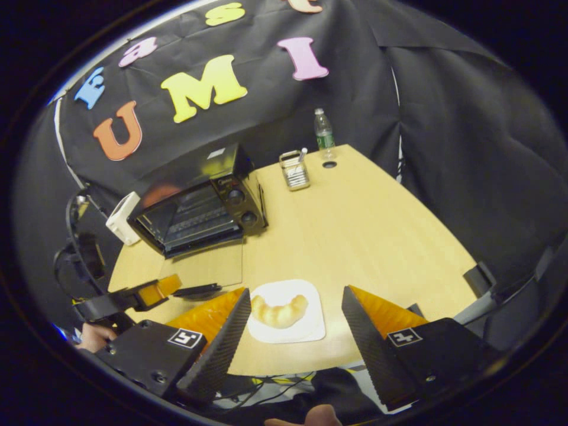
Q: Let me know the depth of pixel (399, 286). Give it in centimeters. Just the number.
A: 25.2
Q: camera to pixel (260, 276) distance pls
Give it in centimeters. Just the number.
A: 36.4
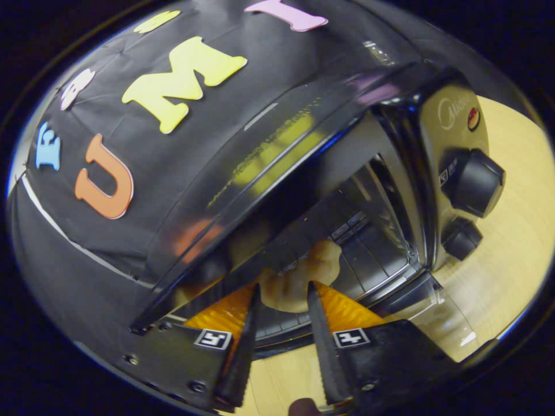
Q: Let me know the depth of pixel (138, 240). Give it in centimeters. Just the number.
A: 54.6
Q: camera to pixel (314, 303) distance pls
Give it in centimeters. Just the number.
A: 9.8
